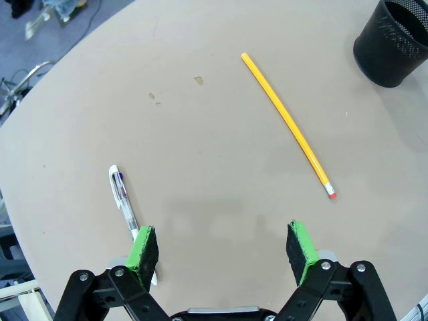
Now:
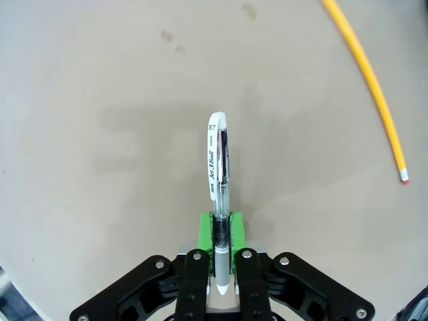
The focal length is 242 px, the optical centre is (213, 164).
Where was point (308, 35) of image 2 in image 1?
[239, 93]
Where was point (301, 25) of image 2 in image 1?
[235, 87]
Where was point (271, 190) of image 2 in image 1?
[210, 195]
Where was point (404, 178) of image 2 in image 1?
[330, 193]
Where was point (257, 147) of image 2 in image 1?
[200, 164]
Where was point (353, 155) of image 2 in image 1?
[275, 173]
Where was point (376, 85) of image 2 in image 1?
[291, 120]
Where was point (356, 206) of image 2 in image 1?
[282, 216]
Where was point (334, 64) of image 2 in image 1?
[257, 109]
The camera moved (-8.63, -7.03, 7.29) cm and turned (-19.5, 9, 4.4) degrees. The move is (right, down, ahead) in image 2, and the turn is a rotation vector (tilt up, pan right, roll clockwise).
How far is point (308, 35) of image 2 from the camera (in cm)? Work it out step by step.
Same point in image 1: (239, 93)
Lens distortion: too large to triangulate
Estimated depth ≈ 14.5 cm
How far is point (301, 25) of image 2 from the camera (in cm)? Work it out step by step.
Same point in image 1: (235, 87)
Lens distortion: too large to triangulate
Estimated depth ≈ 14.4 cm
